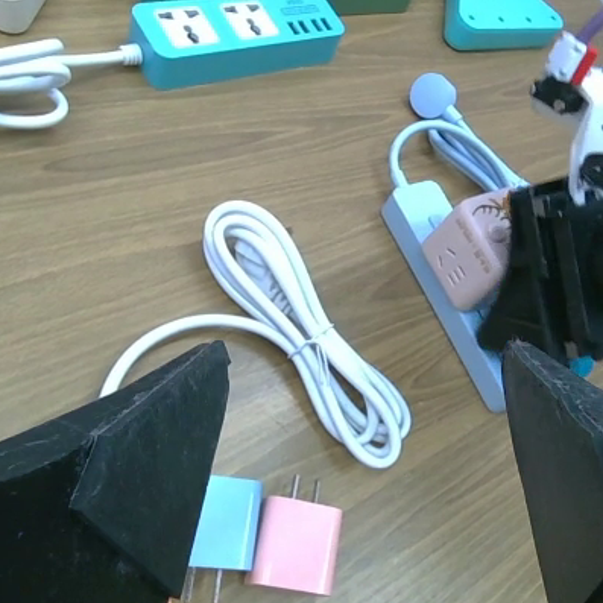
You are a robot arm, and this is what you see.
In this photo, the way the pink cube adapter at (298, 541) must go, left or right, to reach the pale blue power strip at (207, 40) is left.
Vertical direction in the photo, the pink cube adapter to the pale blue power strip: up.
